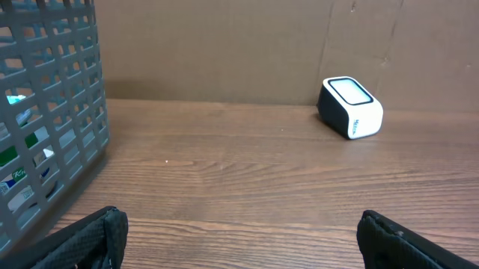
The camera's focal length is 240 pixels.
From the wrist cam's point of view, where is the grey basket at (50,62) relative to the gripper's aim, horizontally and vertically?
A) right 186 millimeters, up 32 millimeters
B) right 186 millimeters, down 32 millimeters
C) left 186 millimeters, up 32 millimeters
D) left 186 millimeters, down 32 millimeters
C
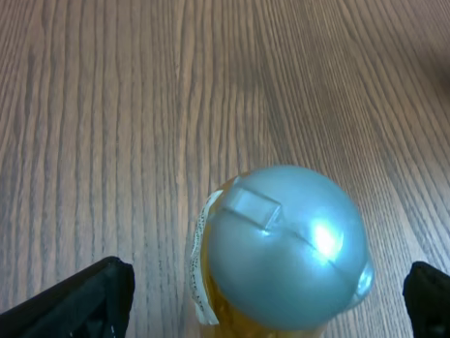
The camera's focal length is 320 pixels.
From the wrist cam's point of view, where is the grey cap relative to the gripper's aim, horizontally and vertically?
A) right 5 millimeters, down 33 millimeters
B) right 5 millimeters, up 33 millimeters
B
